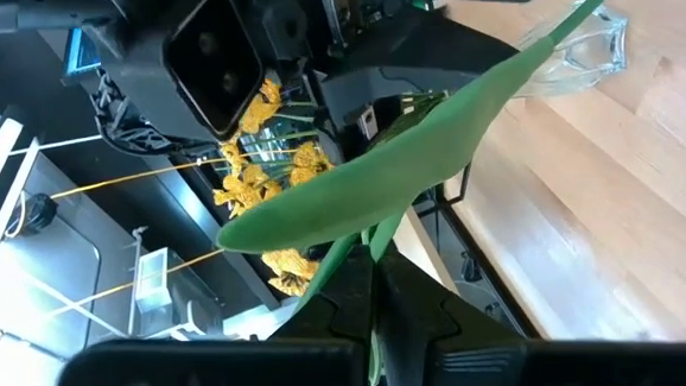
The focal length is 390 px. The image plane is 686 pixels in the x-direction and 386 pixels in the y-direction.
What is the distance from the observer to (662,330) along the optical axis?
0.34 meters

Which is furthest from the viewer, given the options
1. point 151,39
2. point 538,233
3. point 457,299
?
point 538,233

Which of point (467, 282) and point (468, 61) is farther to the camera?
point (467, 282)

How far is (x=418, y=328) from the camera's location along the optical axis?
0.07 meters

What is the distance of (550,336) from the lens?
56.5cm

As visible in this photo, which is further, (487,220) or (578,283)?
(487,220)

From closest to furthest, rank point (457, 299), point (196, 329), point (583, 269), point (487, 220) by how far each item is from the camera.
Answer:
point (457, 299) < point (583, 269) < point (487, 220) < point (196, 329)

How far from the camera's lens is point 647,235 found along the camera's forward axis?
12.43 inches

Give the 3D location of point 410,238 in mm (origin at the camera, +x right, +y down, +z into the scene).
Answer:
(88, 60, 511)

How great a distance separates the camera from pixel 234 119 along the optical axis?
0.15 m

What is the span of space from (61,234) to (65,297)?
1.760 feet

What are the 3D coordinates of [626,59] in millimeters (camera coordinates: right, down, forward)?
(198, -93, 275)

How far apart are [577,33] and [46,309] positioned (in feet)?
11.51

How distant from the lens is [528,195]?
474mm

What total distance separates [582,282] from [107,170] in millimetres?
3736

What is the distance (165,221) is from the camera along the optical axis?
145.00 inches

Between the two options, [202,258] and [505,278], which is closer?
[505,278]

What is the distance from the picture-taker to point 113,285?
133.01 inches

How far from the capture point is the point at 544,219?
0.46 m

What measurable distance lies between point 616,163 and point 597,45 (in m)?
0.10

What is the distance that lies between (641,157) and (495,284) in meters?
0.43

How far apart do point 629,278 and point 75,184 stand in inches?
159.20

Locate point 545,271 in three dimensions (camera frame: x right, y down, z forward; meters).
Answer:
(0.265, 0.103, 0.507)
